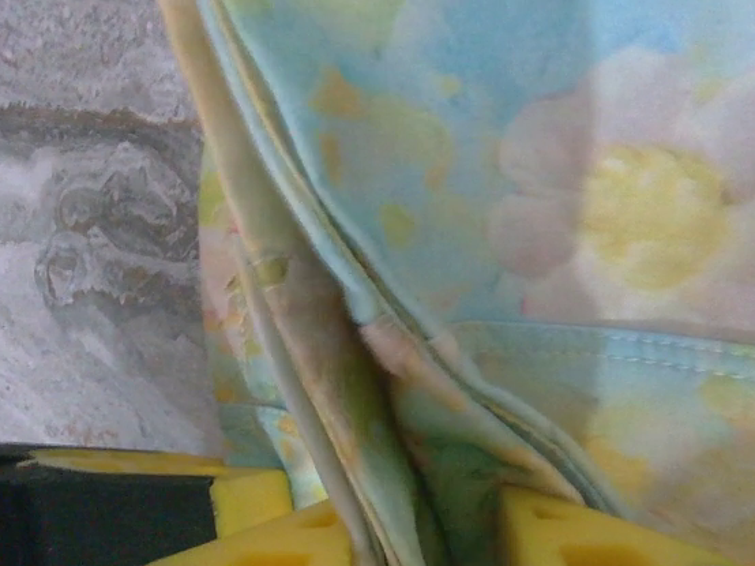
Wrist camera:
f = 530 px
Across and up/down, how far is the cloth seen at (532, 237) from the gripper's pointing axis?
It's 0.019 m to the right and 0.041 m up in the gripper's frame.
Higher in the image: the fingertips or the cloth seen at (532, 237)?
The cloth seen at (532, 237) is higher in the image.
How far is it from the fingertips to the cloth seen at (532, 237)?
Something like 0.055 m.
